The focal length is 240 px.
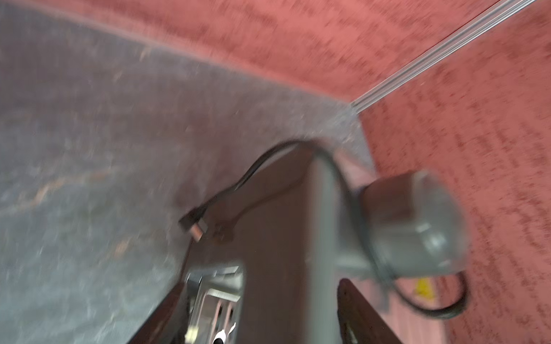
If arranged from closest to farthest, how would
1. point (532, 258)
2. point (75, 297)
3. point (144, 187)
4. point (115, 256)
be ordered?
1. point (75, 297)
2. point (115, 256)
3. point (144, 187)
4. point (532, 258)

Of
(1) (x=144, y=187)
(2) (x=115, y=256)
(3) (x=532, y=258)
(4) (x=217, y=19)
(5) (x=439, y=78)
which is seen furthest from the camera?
(5) (x=439, y=78)

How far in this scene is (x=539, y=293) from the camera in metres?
0.581

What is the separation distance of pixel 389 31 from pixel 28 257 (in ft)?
2.580

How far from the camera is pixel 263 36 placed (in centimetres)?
52.7

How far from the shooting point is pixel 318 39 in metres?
0.573

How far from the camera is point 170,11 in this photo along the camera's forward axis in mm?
425

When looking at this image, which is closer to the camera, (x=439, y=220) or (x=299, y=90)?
(x=439, y=220)

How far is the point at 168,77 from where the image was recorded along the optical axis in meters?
0.445

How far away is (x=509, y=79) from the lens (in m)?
0.612

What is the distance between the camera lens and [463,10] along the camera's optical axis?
0.597 m

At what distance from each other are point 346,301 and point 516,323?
0.795 metres

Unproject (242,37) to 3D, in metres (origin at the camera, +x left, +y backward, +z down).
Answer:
(0.075, -0.517, -0.280)

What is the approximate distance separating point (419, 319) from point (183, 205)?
0.328 meters

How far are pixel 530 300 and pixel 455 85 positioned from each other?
51.3cm

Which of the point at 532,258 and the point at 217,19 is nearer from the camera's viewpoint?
the point at 217,19

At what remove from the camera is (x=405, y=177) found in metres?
0.188

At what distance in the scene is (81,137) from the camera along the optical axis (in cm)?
32.9

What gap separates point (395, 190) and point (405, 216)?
1.9 cm

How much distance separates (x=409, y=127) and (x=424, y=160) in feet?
0.362

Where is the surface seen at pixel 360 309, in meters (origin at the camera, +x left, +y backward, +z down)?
(-0.027, -0.081, 0.041)

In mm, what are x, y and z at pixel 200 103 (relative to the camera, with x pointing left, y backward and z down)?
(151, -472, -130)

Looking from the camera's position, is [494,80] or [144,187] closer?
[144,187]
